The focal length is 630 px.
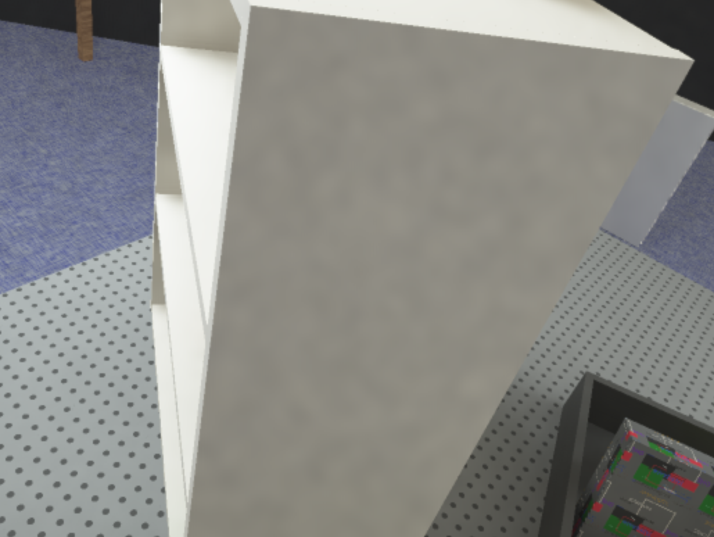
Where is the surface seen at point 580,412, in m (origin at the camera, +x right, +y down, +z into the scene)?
(0.275, 0.178, 0.793)

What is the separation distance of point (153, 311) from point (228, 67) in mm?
367

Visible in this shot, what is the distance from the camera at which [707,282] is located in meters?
2.621

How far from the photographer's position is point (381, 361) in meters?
0.390

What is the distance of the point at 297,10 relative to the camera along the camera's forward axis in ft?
0.773

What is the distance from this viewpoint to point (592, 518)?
685 millimetres

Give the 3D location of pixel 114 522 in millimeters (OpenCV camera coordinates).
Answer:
(-244, 255, 627)

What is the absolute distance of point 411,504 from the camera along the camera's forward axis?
1.729 feet

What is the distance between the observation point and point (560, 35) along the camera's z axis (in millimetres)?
290

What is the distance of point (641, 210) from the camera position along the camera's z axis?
264.2 centimetres

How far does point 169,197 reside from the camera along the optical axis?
0.744 m

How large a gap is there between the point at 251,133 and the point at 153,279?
611 millimetres

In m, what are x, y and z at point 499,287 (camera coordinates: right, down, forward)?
(0.084, 0.011, 0.376)

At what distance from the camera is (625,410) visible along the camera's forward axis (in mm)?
852

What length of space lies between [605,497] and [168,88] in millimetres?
601

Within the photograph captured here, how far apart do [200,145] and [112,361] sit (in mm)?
397
